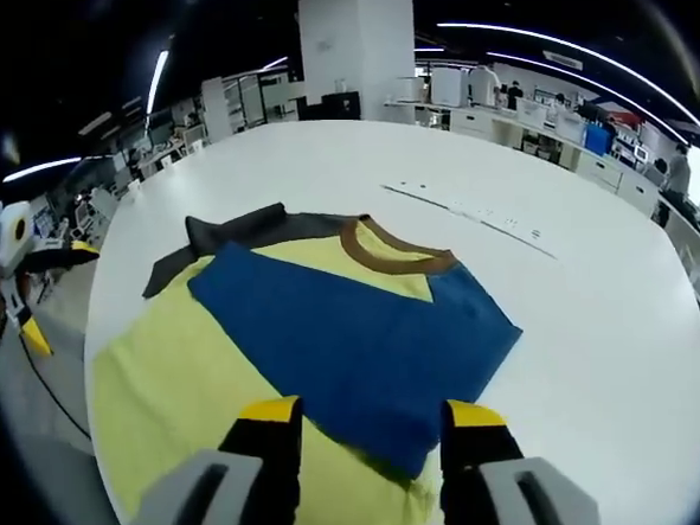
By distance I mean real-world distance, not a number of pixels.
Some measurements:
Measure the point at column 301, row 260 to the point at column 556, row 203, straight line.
Around 48.0 centimeters.
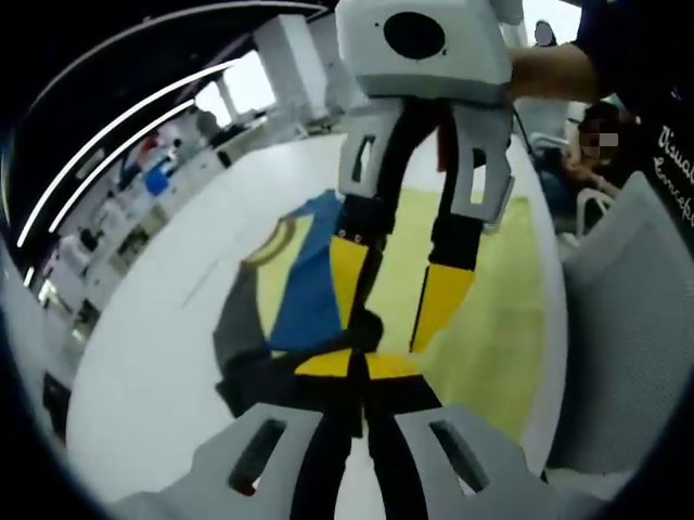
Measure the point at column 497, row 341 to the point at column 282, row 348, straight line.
Around 23.0 centimeters.
